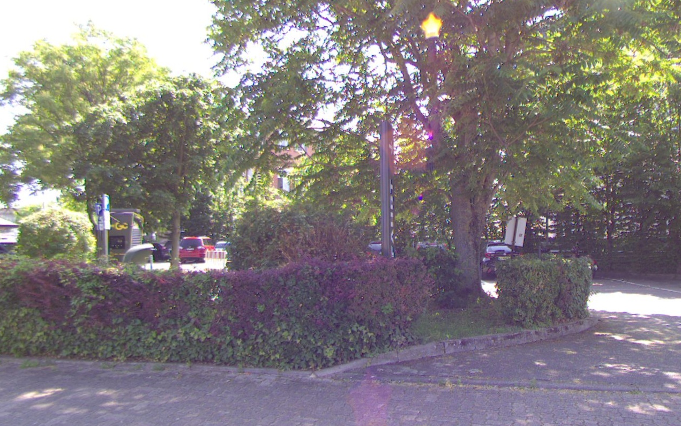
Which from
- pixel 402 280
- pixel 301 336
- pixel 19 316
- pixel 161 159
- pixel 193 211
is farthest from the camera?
pixel 193 211

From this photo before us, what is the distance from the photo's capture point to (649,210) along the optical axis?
1965 centimetres

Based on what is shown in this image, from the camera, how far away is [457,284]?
10.1 meters

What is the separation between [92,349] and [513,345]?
495 cm

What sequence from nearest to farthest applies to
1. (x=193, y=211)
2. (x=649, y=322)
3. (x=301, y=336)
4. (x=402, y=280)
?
1. (x=301, y=336)
2. (x=402, y=280)
3. (x=649, y=322)
4. (x=193, y=211)

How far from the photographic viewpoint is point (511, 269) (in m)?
7.43

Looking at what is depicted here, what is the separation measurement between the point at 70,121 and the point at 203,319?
17.7 metres

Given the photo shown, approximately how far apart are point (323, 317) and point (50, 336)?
3.24 metres

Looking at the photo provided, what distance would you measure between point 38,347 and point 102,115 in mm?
15277

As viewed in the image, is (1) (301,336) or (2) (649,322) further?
(2) (649,322)

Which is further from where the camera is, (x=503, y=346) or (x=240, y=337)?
(x=503, y=346)

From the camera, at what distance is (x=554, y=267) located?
25.5ft

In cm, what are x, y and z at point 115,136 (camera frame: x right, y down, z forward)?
(-809, -260, 2083)

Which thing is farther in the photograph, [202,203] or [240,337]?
[202,203]

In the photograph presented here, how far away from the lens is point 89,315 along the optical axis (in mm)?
6285

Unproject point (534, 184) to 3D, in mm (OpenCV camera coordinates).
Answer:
(4293, -616, 11298)

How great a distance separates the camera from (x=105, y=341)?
626cm

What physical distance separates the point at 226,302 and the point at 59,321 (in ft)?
6.89

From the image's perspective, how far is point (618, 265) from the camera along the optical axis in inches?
777

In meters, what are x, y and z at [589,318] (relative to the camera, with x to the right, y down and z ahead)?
(4.36, 1.77, 8.66)

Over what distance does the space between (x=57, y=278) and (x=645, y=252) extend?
19917mm

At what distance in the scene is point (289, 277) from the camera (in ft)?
18.5

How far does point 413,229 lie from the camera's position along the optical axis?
27790 millimetres
